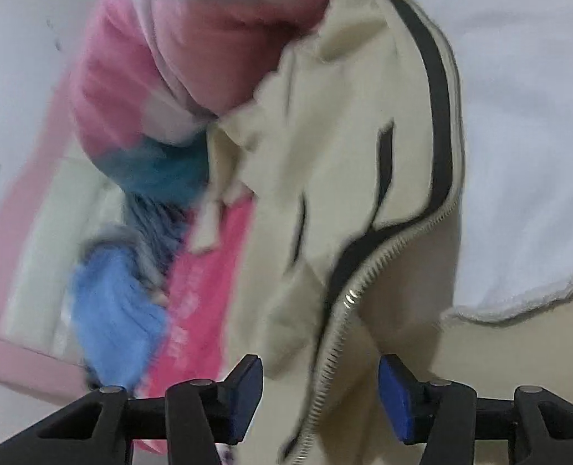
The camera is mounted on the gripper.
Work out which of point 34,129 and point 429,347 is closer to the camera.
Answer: That's point 429,347.
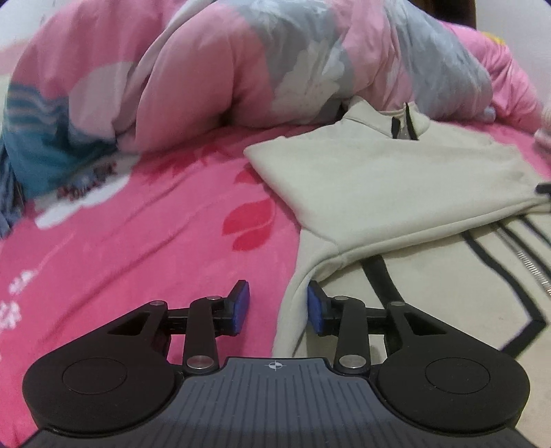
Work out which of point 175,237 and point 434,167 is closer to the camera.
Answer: That's point 175,237.
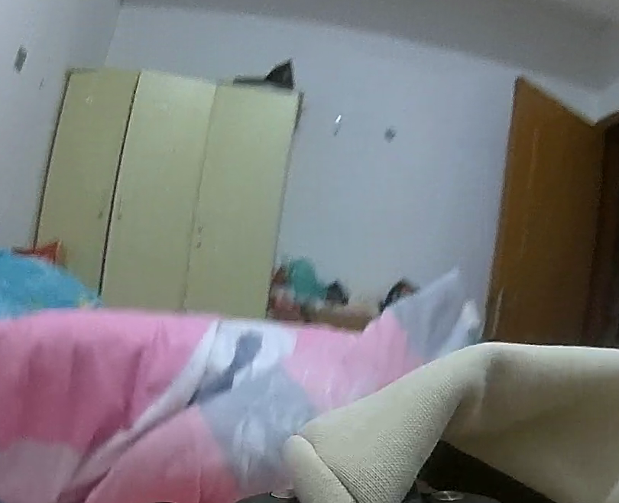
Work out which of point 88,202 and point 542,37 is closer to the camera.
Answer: That's point 88,202.
